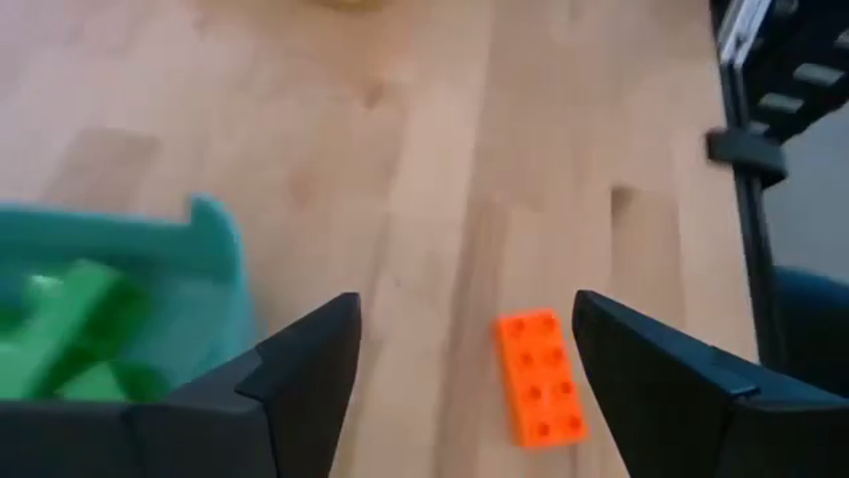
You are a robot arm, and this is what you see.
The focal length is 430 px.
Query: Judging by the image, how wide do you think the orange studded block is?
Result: ~3.3 cm
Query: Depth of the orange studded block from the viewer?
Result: ~22.8 cm
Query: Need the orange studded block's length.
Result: ~6.6 cm
